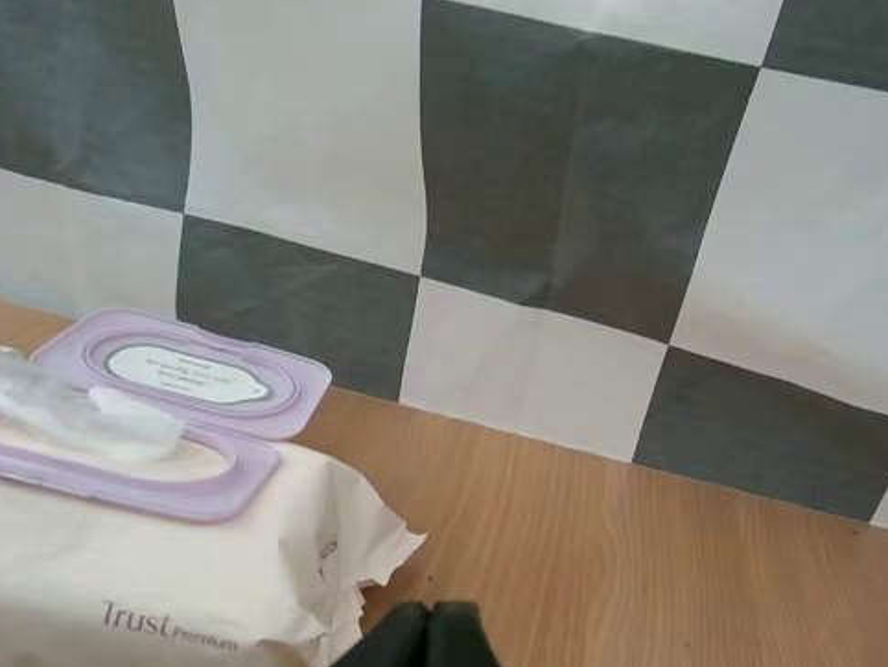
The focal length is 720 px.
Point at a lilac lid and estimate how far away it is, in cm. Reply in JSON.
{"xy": [225, 384], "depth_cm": 31.7}
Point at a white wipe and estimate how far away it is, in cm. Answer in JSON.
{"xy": [105, 424], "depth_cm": 24.9}
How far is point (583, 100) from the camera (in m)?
0.345
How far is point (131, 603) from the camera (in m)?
0.205
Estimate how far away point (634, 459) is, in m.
0.469
